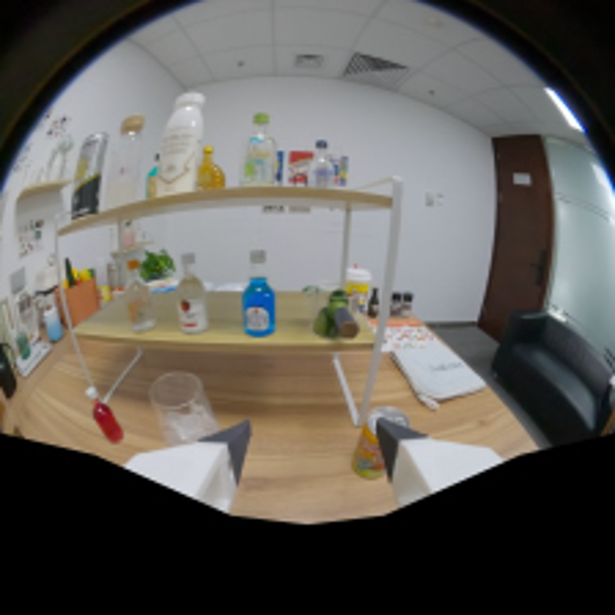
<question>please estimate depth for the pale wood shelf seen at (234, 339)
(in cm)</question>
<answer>27.5 centimetres</answer>
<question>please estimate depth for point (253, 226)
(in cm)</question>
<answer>192.0 centimetres</answer>
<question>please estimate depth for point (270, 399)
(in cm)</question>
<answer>39.9 centimetres</answer>
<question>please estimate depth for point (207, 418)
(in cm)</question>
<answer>21.9 centimetres</answer>
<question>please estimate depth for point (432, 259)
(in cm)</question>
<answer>217.8 centimetres</answer>
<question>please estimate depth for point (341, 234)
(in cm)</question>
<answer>201.6 centimetres</answer>
